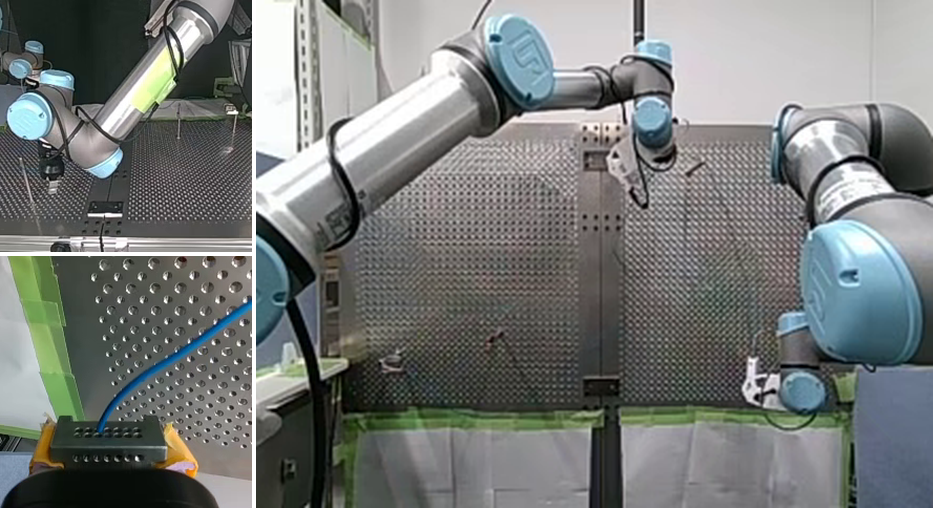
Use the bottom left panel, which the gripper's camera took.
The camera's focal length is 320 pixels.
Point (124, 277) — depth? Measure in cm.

26.3

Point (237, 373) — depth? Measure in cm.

30.2

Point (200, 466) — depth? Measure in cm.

41.9

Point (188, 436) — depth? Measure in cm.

38.2

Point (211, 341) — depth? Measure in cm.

28.6

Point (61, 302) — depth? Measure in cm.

29.4

